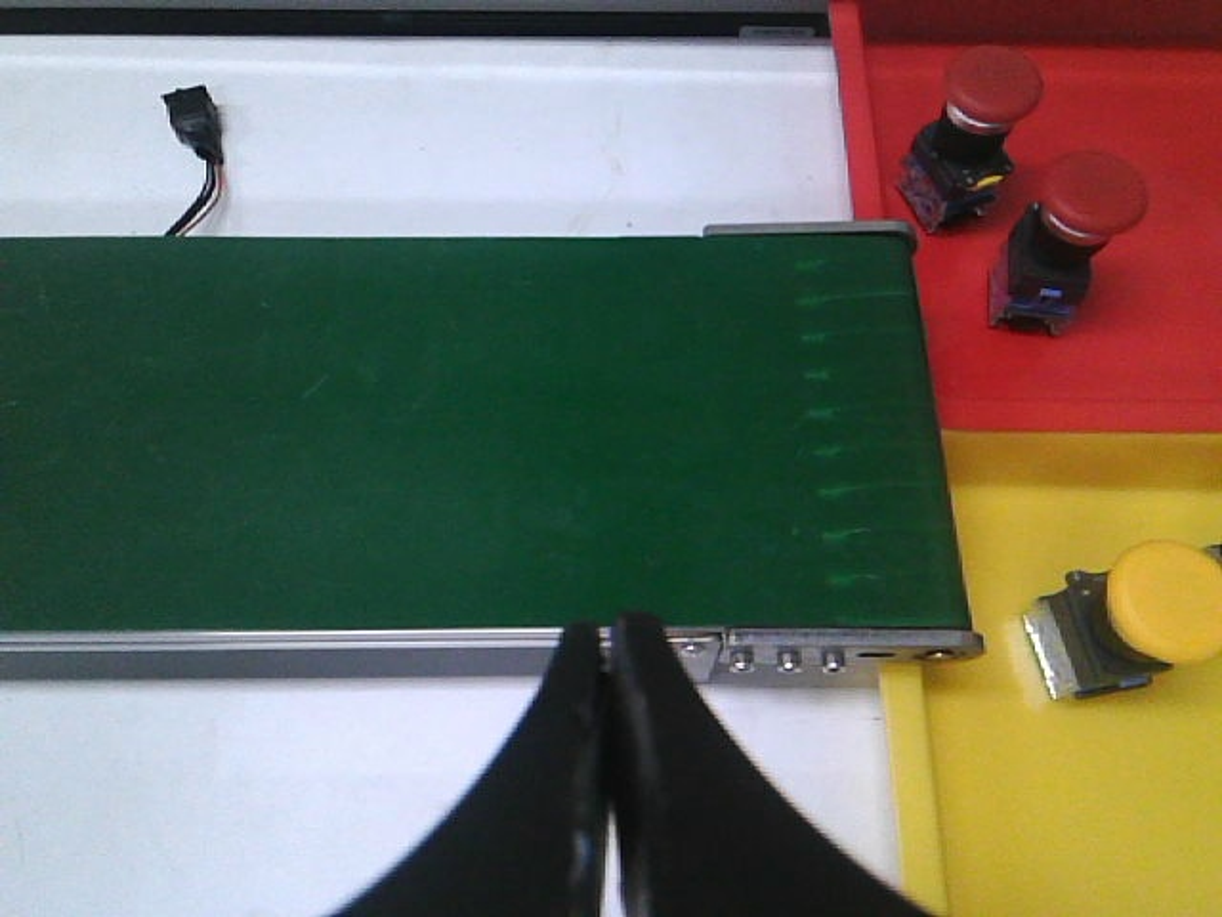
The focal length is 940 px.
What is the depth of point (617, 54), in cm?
48.9
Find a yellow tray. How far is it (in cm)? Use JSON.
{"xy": [1041, 807], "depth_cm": 33.0}
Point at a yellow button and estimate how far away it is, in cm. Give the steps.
Pixel: (1165, 583)
Opposite edges: (1164, 541), (1164, 660)
Apparent size = 660 - 541 = 119 px
Real size ≈ 3.6 cm
Distance = focal length · real size / apparent size = 940 · 3.6 / 119 = 28.4 cm
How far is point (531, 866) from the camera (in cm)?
6.6
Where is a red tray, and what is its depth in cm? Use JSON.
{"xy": [1131, 71], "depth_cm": 47.6}
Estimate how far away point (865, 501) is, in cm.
31.0
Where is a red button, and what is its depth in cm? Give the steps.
Pixel: (995, 85)
Opposite edges: (946, 85), (1041, 85)
Apparent size = 1041 - 946 = 95 px
Real size ≈ 3.6 cm
Distance = focal length · real size / apparent size = 940 · 3.6 / 95 = 35.6 cm
